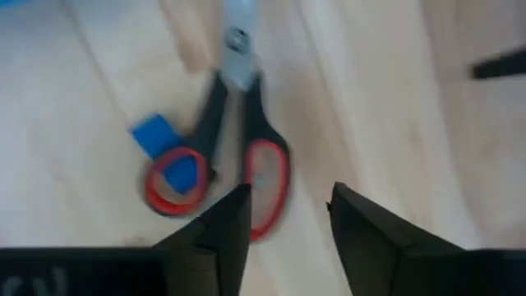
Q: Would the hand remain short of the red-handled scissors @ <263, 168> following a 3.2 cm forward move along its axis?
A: Yes.
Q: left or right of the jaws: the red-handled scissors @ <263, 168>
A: Left.
